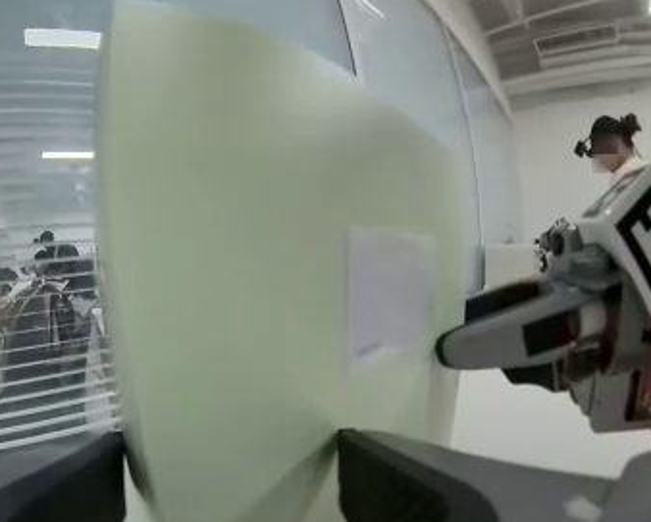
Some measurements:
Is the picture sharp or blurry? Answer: The picture is somewhat blurry, with soft detail throughout.
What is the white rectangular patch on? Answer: The white rectangular patch is on the pale green panel.
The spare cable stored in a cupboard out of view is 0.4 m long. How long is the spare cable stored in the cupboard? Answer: The spare cable is 0.4 m long.
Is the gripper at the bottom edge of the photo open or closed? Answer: The gripper is open, with a gap between its two dark fingers.
What's the extra depth of the pale label at (x=393, y=289) beyond the surface at (x=245, y=442)? Answer: Looks like 5.2 centimeters.
